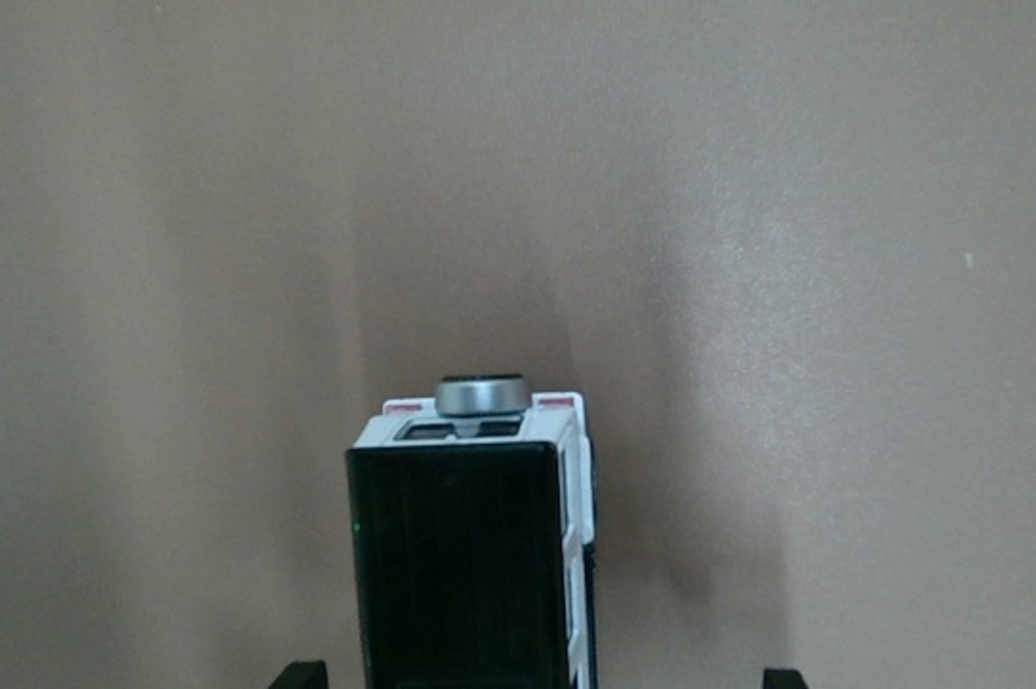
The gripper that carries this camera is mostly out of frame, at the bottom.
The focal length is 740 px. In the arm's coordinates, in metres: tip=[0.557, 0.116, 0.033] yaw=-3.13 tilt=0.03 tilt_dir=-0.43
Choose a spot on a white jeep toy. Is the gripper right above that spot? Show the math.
White jeep toy: pixel (477, 625)
Spot straight below the gripper: (552, 686)
Error right in the picture ≈ -0.012 m
Error up in the picture ≈ 0.023 m
Picture right, in the arm's axes = (cos(yaw), sin(yaw)) = (cos(-3.13), sin(-3.13)) = (-1.000, -0.012)
Picture up, in the arm's axes = (-sin(yaw), cos(yaw)) = (0.012, -1.000)
Move = error right * picture right + error up * picture up = -0.012 * (-1.000, -0.012) + 0.023 * (0.012, -1.000) = (0.012, -0.023) m
New position = tip + move = (0.557, 0.116) + (0.012, -0.023) = (0.569, 0.093) m
Length of the move = sqrt(0.012^2 + (-0.023)^2) = 0.026 m
Lined up (within 0.02 m)? 0.026 >= 0.02, so no
